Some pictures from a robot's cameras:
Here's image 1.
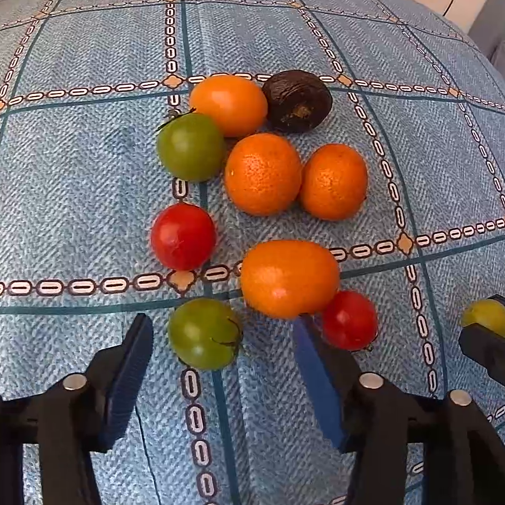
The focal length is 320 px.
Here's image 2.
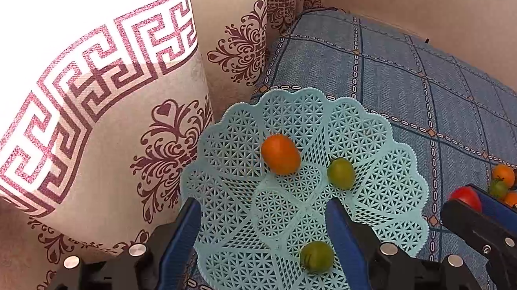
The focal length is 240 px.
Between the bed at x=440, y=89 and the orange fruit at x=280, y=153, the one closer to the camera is the orange fruit.
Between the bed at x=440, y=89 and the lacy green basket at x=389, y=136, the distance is 9.2 inches.
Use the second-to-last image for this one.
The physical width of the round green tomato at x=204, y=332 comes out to 1.1 inches.
